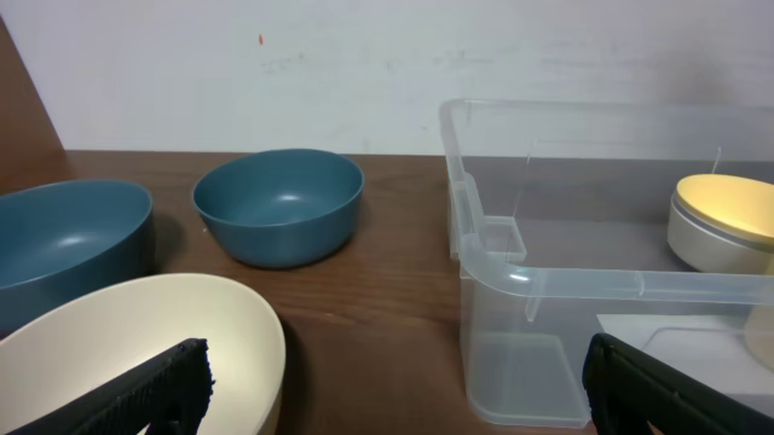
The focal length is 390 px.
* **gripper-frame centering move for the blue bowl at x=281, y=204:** 129mm left; 118mm down
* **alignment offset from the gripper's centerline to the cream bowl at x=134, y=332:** 174mm left; 116mm down
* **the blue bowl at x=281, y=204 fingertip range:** 395mm
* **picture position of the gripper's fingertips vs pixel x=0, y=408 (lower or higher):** higher
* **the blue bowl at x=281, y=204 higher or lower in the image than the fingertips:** higher
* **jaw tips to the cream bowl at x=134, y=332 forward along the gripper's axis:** 134mm
